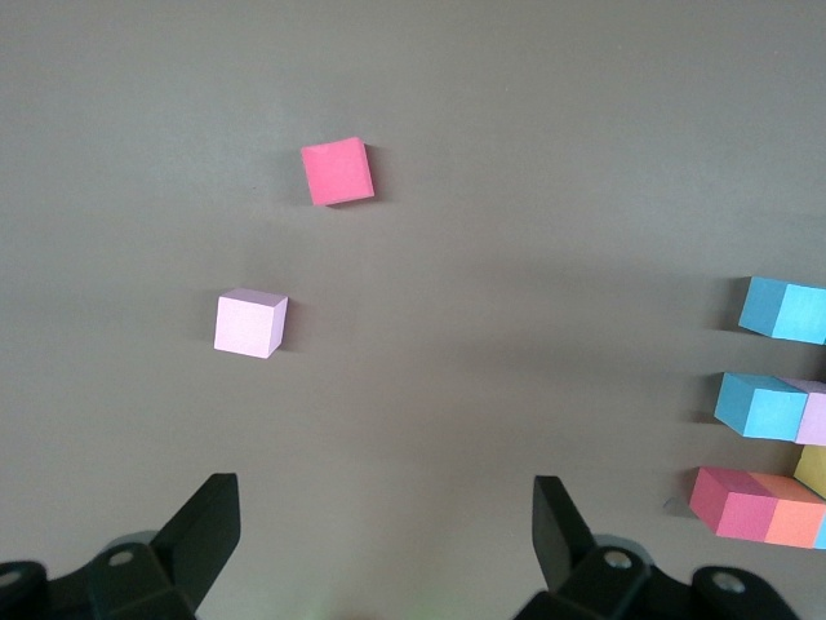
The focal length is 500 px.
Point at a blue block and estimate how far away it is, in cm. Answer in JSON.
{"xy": [758, 406], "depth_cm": 56.5}
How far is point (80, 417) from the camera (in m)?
0.63
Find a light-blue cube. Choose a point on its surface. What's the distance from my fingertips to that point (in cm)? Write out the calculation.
Where the fingertips would meet: at (385, 504), depth ≈ 16.4 cm
Light-blue cube: at (787, 310), depth ≈ 53.8 cm
Ahead = object depth − fingertip depth = 53.8 − 16.4 = 37.4 cm
Right of the fingertips ≈ 41.3 cm
Down from the fingertips ≈ -6.7 cm
Straight-line distance = √(ahead² + right² + down²) = √(37.4² + 41.3² + (-6.7)²) = 56.1 cm
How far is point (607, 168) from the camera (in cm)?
56.6
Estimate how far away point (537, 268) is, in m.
0.59
